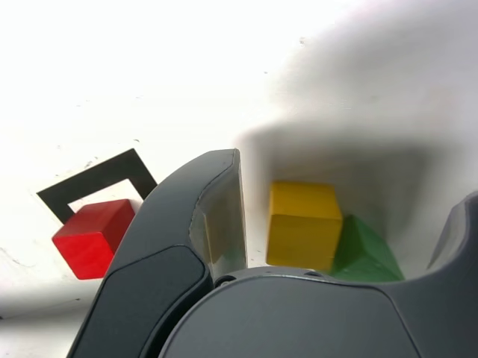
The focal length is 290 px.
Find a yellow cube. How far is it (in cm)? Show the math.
Pixel: (304, 214)
Opposite edges: (269, 224), (340, 228)
Apparent size = sqrt((340 - 269)**2 + (228 - 224)**2) = 71 px
Actual size ~ 4.1 cm
Distance from the camera = focal length * actual size / apparent size = 290 * 4.1 / 71 = 16.7 cm
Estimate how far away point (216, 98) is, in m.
0.178
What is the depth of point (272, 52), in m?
0.163
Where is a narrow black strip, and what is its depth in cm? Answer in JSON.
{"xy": [127, 165], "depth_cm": 20.7}
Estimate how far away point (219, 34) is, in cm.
16.1
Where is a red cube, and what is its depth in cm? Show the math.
Pixel: (87, 242)
Opposite edges: (71, 270), (105, 202)
Apparent size = sqrt((105 - 71)**2 + (270 - 202)**2) = 76 px
Actual size ~ 5.2 cm
Distance from the camera = focal length * actual size / apparent size = 290 * 5.2 / 76 = 19.8 cm
